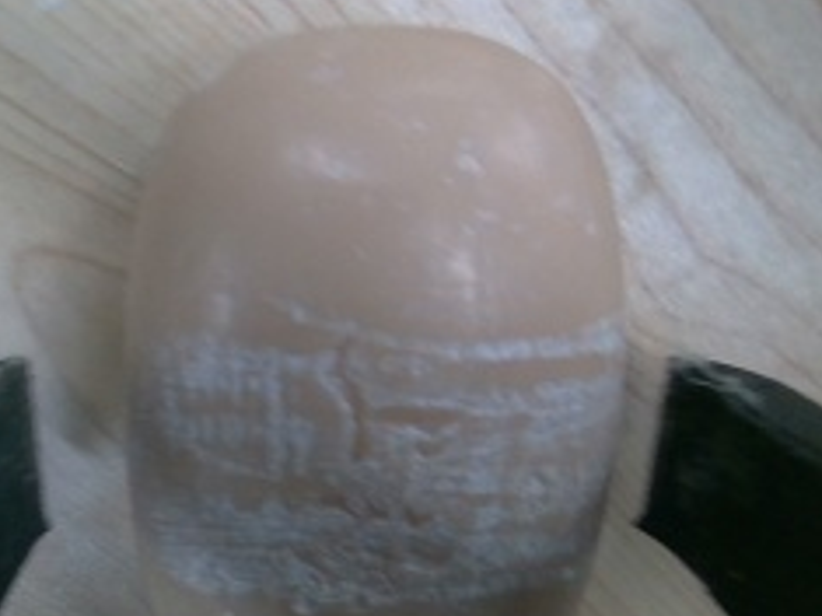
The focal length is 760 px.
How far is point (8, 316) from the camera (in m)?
0.10
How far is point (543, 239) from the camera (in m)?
0.07
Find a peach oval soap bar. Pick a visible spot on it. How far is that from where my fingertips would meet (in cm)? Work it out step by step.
Where the fingertips would meet: at (363, 418), depth ~ 11.2 cm
Peach oval soap bar: at (372, 302), depth ~ 6.7 cm
Ahead = object depth - fingertip depth = 6.7 - 11.2 = -4.5 cm
Right of the fingertips ~ -0.3 cm
Down from the fingertips ~ -1.3 cm
Straight-line distance = sqrt(ahead**2 + right**2 + down**2) = sqrt((-4.5)**2 + (-0.3)**2 + (-1.3)**2) = 4.7 cm
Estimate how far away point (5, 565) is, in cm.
8.1
